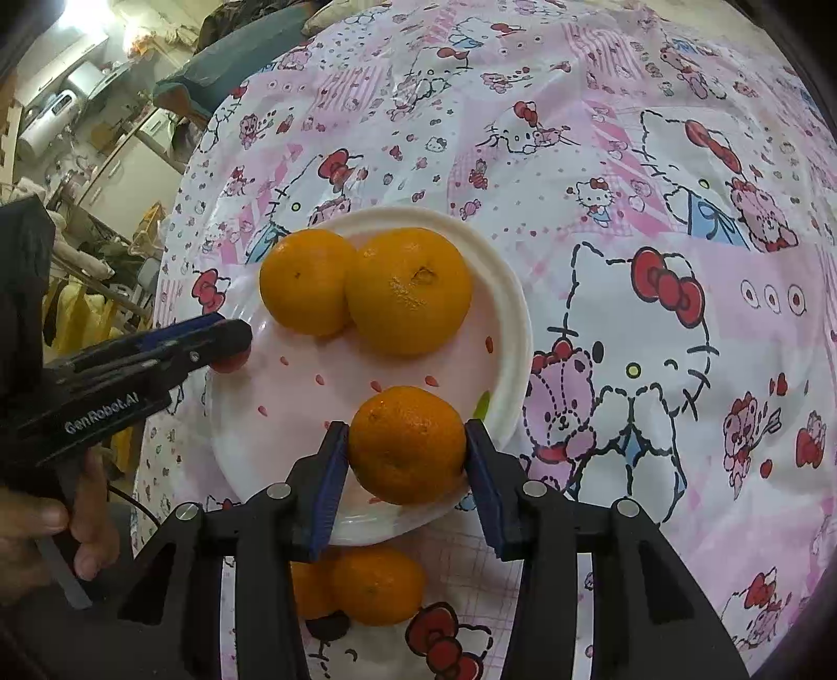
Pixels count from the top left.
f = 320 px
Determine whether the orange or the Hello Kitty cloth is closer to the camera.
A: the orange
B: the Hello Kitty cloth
A
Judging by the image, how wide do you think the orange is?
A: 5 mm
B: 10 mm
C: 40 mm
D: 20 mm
C
